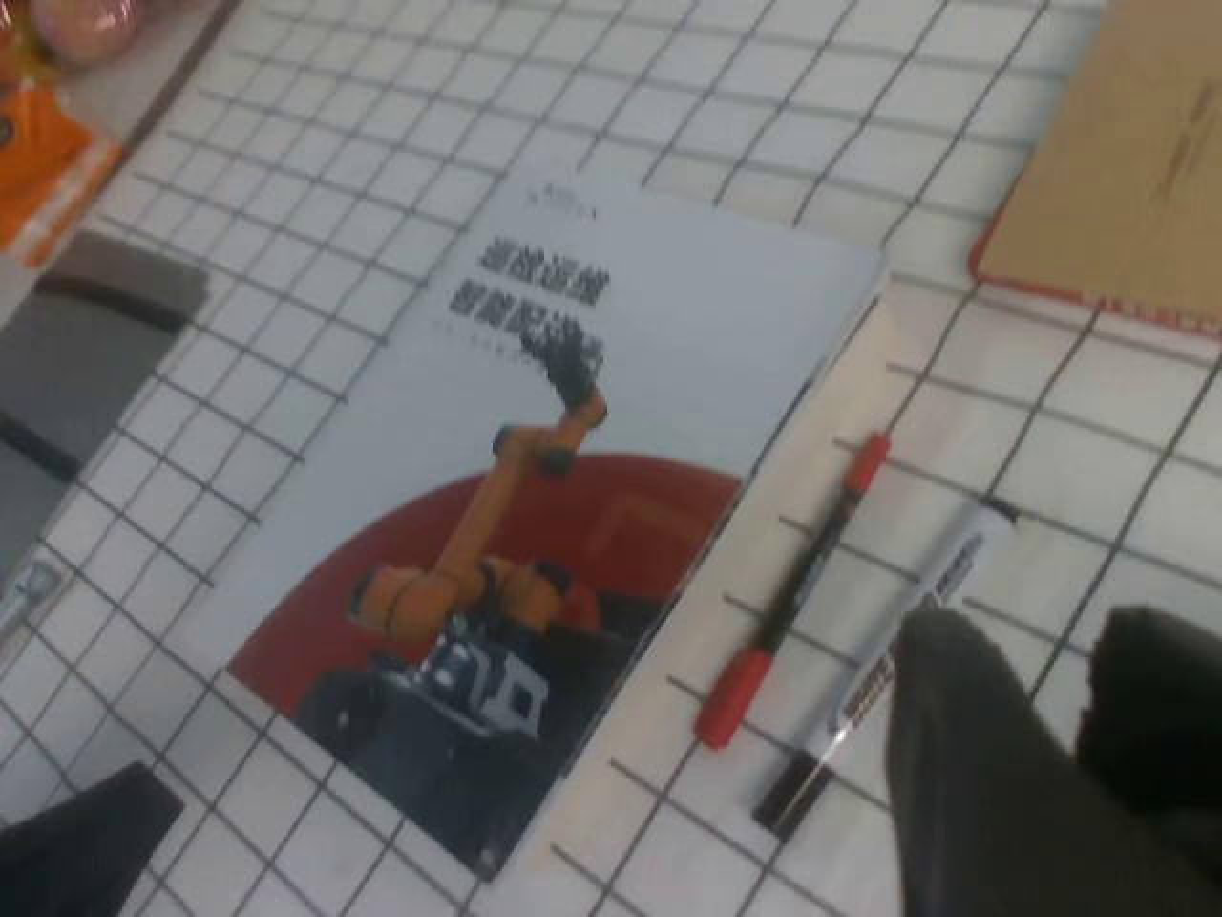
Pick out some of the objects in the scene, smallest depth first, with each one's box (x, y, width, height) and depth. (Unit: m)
- white black marker: [752, 499, 266, 343]; 0.408 m
- red black pen: [695, 434, 195, 315]; 0.428 m
- brown cardboard notebook: [978, 0, 244, 325]; 0.431 m
- orange plastic package: [0, 86, 122, 181]; 0.845 m

